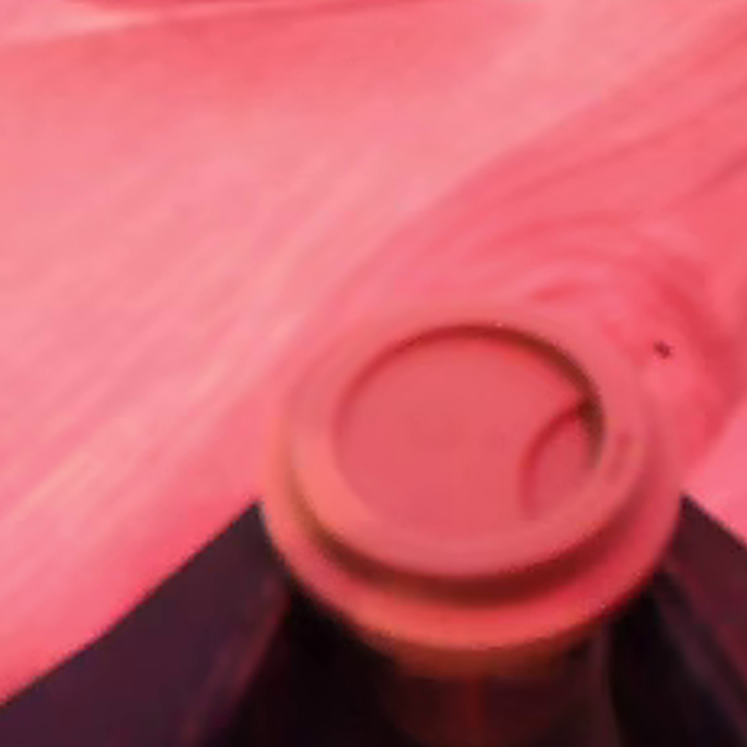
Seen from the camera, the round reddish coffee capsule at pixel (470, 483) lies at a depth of 9.9 cm.
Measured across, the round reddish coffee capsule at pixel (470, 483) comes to 2.7 cm.
